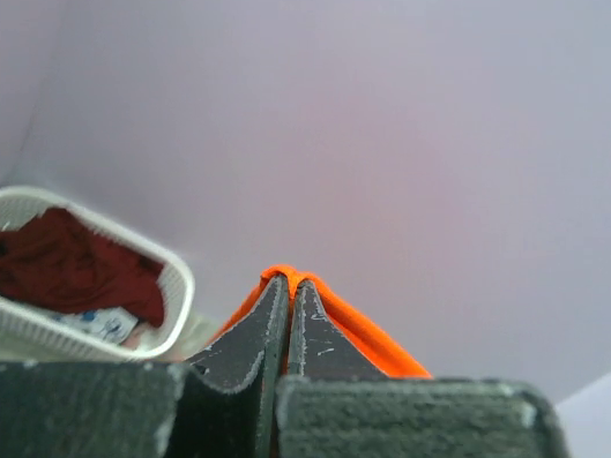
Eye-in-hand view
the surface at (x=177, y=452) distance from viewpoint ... 3.7 centimeters
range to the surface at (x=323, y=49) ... 63.0 centimeters
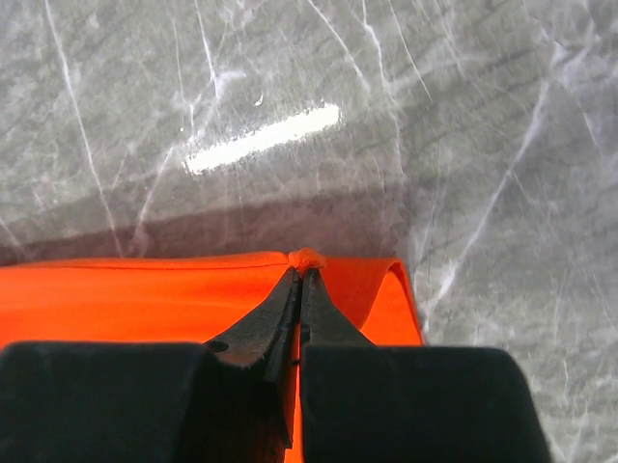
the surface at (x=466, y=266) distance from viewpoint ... 21.2 centimeters
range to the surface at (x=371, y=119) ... 20.1 centimeters
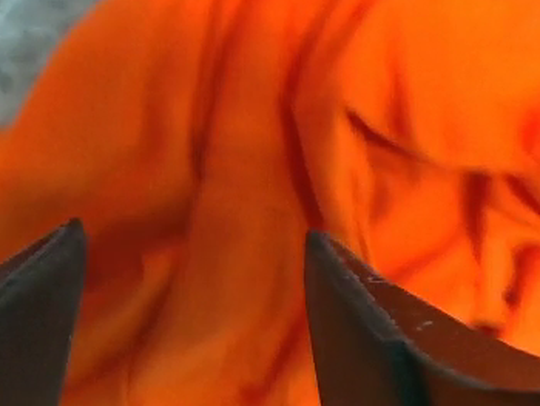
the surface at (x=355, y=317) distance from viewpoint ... 9.6 centimeters
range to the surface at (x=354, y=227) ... 16.6 centimeters
